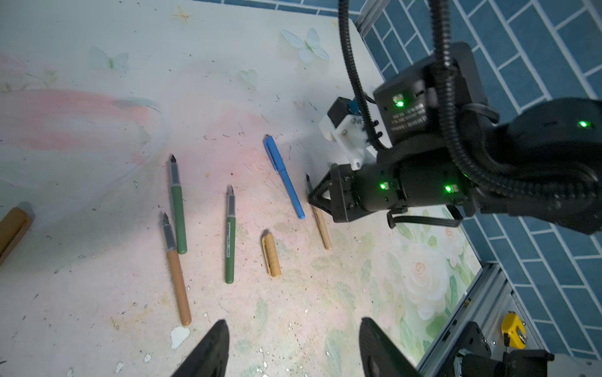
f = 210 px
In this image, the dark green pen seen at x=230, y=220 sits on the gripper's left.
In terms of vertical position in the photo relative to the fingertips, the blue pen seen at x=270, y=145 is further up.
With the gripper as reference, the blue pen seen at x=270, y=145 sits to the left.
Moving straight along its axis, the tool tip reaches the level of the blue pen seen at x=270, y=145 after 0.279 m.
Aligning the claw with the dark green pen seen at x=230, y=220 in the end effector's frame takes 0.084 m left and 0.060 m down.
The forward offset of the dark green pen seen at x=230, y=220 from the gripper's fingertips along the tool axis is 0.178 m.
